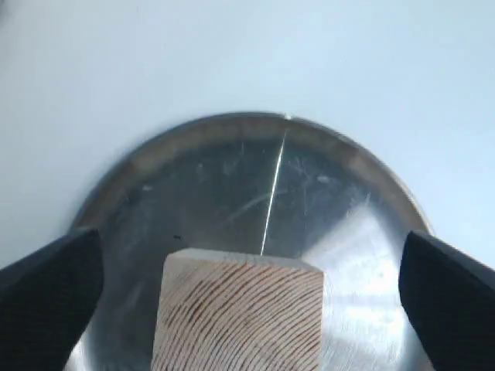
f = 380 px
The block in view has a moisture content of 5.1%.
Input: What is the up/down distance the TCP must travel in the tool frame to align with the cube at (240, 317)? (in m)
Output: 0.060 m down.
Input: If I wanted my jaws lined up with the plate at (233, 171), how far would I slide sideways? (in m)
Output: 0.010 m to the left.
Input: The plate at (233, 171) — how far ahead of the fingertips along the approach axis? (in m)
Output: Approximately 0.157 m.
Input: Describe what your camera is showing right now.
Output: A pale block with visible grain sits on a round, shiny metal dish on a whitish surface, with a dark gripper finger at each side.
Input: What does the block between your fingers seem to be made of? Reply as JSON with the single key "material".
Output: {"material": "wood"}
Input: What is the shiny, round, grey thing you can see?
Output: It looks like a metal plate or shallow dish.
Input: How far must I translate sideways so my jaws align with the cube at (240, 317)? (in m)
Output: 0.004 m to the left.
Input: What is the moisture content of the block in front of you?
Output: The block's moisture content is 5.1%.
